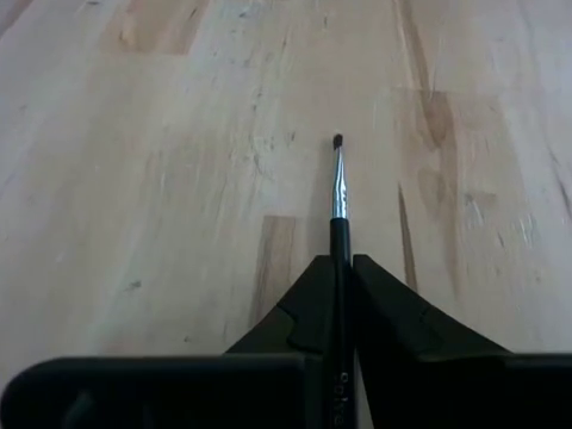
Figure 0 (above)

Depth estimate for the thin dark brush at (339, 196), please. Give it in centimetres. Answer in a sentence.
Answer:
In camera coordinates, the thin dark brush at (339, 196) has a depth of 11.8 centimeters.
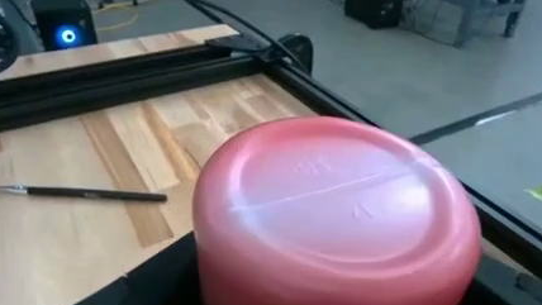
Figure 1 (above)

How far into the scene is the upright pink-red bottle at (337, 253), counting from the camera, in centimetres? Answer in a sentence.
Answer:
The upright pink-red bottle at (337, 253) is at a depth of 6.1 centimeters.
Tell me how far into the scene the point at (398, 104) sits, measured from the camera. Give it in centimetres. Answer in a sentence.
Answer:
From the look of it, the point at (398, 104) is 218.3 centimeters from the camera.
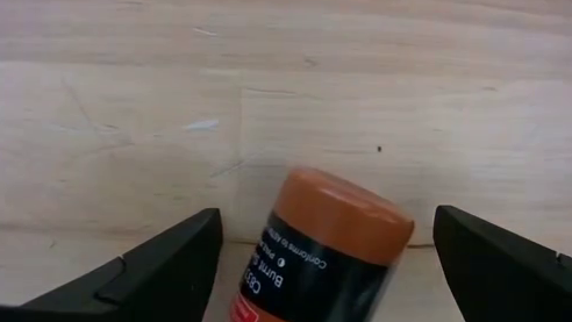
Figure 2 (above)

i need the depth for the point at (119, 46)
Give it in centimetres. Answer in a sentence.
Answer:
Relative to the camera, the point at (119, 46) sits at a depth of 10.8 centimeters.
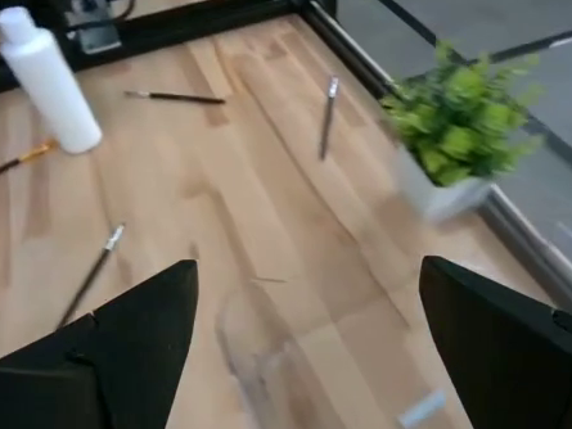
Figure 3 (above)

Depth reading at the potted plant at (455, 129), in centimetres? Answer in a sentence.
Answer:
The potted plant at (455, 129) appears at a camera distance of 30.2 centimeters.
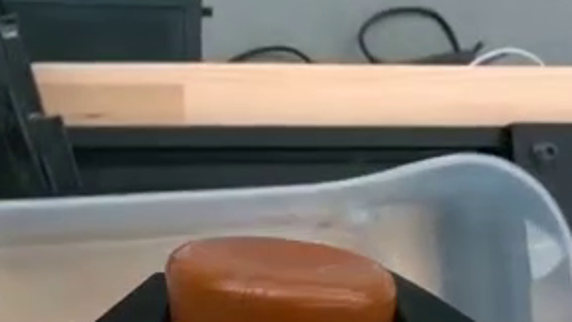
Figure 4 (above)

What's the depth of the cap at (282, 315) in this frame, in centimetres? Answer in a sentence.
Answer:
The cap at (282, 315) appears at a camera distance of 8.1 centimeters.
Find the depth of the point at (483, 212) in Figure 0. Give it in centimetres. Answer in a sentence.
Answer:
In camera coordinates, the point at (483, 212) in Figure 0 has a depth of 11.6 centimeters.
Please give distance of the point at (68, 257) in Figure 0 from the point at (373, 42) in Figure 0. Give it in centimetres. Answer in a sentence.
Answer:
The estimated distance from the point at (373, 42) in Figure 0 to the point at (68, 257) in Figure 0 is 14.0 centimeters.
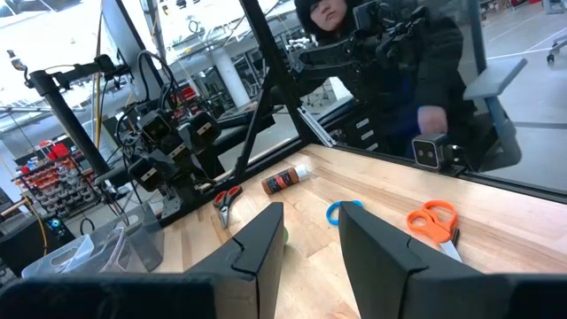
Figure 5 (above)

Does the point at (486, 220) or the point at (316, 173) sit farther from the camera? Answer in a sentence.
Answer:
Of the point at (486, 220) and the point at (316, 173), the more distant from the viewpoint is the point at (316, 173).
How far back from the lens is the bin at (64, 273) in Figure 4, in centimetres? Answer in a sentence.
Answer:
The bin at (64, 273) in Figure 4 appears at a camera distance of 19.3 centimeters.
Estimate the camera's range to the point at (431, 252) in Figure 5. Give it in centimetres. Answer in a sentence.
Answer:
From the look of it, the point at (431, 252) in Figure 5 is 6.6 centimeters from the camera.
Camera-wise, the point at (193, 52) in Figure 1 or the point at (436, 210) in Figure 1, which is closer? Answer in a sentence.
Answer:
Of the point at (193, 52) in Figure 1 and the point at (436, 210) in Figure 1, nearest the camera position is the point at (436, 210) in Figure 1.
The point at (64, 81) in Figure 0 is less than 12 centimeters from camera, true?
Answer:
No
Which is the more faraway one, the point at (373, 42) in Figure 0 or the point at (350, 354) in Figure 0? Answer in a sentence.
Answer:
Of the point at (373, 42) in Figure 0 and the point at (350, 354) in Figure 0, the more remote from the camera is the point at (373, 42) in Figure 0.
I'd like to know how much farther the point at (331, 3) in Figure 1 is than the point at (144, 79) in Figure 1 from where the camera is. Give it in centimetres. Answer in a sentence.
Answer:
The distance from the camera to the point at (331, 3) in Figure 1 minus the distance to the point at (144, 79) in Figure 1 comes out to 323.0 centimeters.
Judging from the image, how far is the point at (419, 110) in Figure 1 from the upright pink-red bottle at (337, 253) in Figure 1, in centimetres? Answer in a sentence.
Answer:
From the point at (419, 110) in Figure 1 to the upright pink-red bottle at (337, 253) in Figure 1 it is 222.2 centimeters.
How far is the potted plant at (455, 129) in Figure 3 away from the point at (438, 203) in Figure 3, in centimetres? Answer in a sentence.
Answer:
From the potted plant at (455, 129) in Figure 3 to the point at (438, 203) in Figure 3 it is 9.8 centimeters.
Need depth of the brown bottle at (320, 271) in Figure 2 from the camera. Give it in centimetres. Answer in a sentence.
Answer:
The distance from the camera to the brown bottle at (320, 271) in Figure 2 is 8.6 centimeters.
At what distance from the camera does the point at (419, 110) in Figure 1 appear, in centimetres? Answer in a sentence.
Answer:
The depth of the point at (419, 110) in Figure 1 is 213.6 centimeters.
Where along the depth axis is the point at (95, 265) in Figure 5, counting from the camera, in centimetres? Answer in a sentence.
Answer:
The distance between the lens and the point at (95, 265) in Figure 5 is 46.7 centimeters.
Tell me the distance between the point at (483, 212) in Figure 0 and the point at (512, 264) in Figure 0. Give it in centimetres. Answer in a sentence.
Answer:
The Euclidean distance from the point at (483, 212) in Figure 0 to the point at (512, 264) in Figure 0 measures 1.8 centimeters.
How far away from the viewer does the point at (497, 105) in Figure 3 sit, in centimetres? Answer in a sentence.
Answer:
Along the camera's viewing axis, the point at (497, 105) in Figure 3 is 29.0 centimeters out.
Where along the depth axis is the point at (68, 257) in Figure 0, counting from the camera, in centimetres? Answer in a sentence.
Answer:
From the look of it, the point at (68, 257) in Figure 0 is 11.4 centimeters from the camera.
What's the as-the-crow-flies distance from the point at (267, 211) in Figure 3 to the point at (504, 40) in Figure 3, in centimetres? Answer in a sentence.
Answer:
The point at (267, 211) in Figure 3 and the point at (504, 40) in Figure 3 are 208.7 centimeters apart.
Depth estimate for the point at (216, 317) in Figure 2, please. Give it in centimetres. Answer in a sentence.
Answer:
The point at (216, 317) in Figure 2 has a depth from the camera of 12.0 centimeters.
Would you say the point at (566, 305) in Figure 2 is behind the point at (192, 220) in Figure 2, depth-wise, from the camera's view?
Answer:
No
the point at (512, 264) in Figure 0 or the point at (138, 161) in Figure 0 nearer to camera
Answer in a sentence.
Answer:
Of the point at (512, 264) in Figure 0 and the point at (138, 161) in Figure 0, nearest the camera position is the point at (512, 264) in Figure 0.
